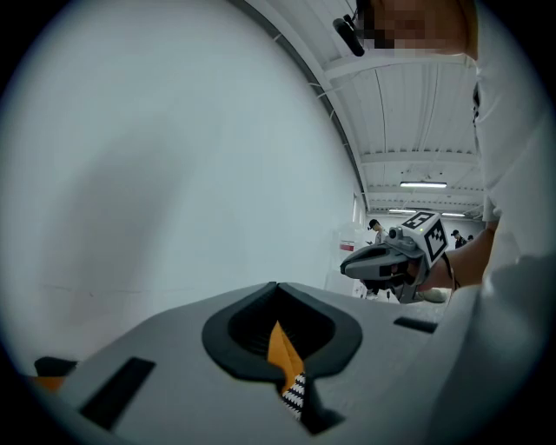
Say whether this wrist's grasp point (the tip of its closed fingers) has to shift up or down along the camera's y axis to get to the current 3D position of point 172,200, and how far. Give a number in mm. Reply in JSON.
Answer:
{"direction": "up", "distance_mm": 118}

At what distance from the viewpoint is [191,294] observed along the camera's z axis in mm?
387

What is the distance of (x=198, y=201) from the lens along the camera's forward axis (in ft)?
1.35

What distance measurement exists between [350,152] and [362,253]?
279.6 centimetres

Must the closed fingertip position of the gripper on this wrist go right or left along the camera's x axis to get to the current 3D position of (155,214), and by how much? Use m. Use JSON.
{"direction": "left", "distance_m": 0.371}

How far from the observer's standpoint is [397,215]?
16.770 feet

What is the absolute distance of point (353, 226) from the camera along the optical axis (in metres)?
1.37

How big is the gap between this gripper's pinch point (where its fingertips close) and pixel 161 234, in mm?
419

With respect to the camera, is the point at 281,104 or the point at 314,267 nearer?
the point at 281,104

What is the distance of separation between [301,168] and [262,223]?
537 millimetres

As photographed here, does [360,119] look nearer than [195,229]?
No

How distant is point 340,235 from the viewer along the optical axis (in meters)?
1.45

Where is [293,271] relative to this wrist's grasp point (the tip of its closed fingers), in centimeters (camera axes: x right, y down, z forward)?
(10.4, 30.2, 77.0)

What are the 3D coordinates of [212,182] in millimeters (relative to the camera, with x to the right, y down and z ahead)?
(-239, -141, 445)

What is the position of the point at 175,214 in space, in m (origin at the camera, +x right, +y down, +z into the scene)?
(-0.323, -0.021, 0.354)

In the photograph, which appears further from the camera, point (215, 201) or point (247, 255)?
point (247, 255)

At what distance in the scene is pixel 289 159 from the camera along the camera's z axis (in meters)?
0.80

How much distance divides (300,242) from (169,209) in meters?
0.80

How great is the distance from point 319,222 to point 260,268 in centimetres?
76.7

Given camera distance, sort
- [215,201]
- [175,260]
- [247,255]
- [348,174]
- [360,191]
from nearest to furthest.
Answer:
1. [175,260]
2. [215,201]
3. [247,255]
4. [348,174]
5. [360,191]

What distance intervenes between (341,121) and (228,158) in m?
1.85

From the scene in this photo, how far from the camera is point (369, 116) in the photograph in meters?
1.40

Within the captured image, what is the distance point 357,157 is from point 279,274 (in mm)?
2645

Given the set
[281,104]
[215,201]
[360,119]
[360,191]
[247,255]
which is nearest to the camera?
[215,201]

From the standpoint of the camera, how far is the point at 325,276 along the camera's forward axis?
1.41 meters

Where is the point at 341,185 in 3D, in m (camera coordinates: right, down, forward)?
(0.978, -0.537, 1.830)

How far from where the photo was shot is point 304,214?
38.09 inches
